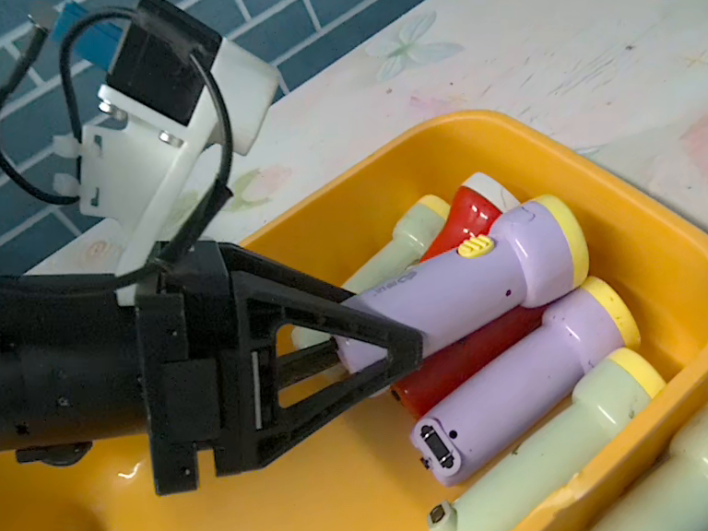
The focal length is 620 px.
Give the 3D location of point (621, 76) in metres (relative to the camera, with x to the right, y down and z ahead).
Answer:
(0.220, -0.144, 0.494)

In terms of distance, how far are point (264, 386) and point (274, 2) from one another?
1.888 feet

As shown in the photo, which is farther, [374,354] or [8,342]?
[374,354]

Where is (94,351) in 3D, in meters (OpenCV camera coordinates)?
(-0.085, 0.030, 0.241)

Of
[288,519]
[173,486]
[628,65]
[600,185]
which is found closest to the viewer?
[173,486]

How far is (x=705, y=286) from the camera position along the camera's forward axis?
0.252 meters

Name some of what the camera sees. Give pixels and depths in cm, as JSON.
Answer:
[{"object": "lilac flashlight", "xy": [477, 272], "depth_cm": 29.6}]

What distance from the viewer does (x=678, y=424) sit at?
236mm

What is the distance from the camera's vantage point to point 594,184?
31.2 cm

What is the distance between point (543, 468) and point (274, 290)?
130 mm

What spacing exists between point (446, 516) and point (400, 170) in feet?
0.717

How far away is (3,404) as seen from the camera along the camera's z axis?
241 millimetres

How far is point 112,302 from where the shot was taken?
0.797ft

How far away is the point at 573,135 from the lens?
467mm

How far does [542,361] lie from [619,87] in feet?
0.951

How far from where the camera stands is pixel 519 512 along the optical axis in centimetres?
24.6

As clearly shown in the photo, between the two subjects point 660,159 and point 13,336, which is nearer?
point 13,336

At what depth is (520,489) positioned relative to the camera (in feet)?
0.822
